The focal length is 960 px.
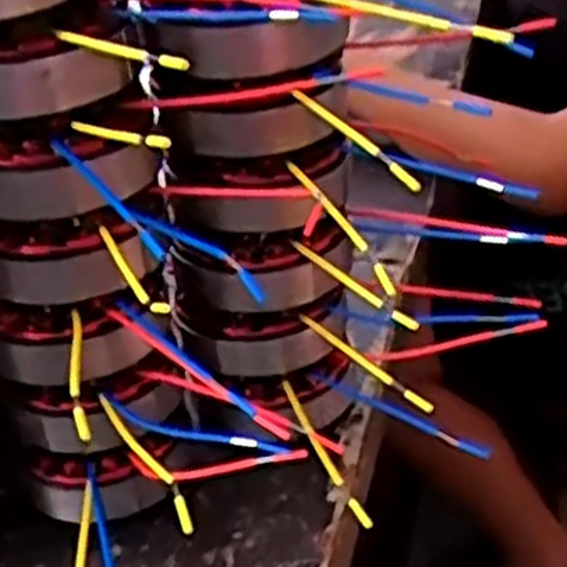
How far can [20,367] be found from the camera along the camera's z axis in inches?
16.40

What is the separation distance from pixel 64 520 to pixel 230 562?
81mm

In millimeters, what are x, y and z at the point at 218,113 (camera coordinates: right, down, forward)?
(-27, -71, 400)

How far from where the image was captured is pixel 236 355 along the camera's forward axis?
46.0 centimetres

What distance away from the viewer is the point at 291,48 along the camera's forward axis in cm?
39.2

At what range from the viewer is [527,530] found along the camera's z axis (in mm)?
915

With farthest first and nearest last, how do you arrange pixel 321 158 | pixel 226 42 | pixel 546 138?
pixel 546 138, pixel 321 158, pixel 226 42

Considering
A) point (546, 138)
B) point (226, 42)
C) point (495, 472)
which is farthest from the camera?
point (495, 472)

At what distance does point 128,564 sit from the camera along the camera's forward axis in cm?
43.5

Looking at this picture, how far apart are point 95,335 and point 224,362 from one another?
0.257 ft

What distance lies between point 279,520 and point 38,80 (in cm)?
22.6

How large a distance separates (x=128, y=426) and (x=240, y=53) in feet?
0.531

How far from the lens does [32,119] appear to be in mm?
359

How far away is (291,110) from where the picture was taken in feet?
1.306

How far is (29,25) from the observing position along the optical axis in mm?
343

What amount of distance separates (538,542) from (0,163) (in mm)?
722

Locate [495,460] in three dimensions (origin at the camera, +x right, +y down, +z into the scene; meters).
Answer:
(0.188, 0.157, 0.862)

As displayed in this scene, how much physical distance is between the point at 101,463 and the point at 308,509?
9.9cm

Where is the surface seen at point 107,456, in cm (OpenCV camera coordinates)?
(-8.0, 7.9, 44.0)

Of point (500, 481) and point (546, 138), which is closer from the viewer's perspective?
point (546, 138)

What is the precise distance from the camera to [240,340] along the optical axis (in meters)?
0.457

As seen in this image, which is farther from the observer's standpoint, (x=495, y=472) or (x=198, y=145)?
(x=495, y=472)

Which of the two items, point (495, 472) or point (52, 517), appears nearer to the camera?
point (52, 517)
